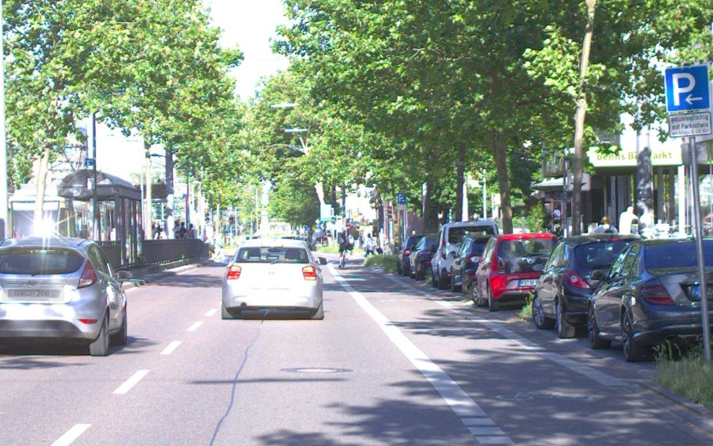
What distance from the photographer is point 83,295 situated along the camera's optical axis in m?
22.7

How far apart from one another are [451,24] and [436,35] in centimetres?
262

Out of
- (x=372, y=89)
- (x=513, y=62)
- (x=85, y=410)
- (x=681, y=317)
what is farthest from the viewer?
(x=372, y=89)

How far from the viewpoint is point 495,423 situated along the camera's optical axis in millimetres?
15575

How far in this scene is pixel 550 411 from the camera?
1673 centimetres

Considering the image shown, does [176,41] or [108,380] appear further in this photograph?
[176,41]

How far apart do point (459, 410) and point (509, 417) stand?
545 millimetres

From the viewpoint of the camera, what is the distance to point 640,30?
39544mm

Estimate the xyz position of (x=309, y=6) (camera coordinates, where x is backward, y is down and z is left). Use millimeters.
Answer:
(-43196, -4708, 1028)

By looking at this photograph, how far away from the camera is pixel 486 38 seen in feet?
139

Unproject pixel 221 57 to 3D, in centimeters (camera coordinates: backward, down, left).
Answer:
(-4669, -389, 322)

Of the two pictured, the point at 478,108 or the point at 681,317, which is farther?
the point at 478,108

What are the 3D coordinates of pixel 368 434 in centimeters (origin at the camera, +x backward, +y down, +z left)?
(-1467, 157, -9)

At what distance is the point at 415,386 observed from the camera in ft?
62.6

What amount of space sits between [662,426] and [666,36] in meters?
26.1

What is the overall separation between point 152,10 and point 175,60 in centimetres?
254

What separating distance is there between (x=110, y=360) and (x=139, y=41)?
23991mm

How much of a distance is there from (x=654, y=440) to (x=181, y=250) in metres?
64.0

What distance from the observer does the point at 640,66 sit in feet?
127

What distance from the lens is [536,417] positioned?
16.1 meters

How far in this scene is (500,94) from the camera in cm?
3916

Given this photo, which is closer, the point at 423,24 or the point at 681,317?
the point at 681,317

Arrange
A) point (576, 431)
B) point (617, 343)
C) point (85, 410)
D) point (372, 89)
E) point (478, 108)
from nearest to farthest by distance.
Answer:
1. point (576, 431)
2. point (85, 410)
3. point (617, 343)
4. point (372, 89)
5. point (478, 108)
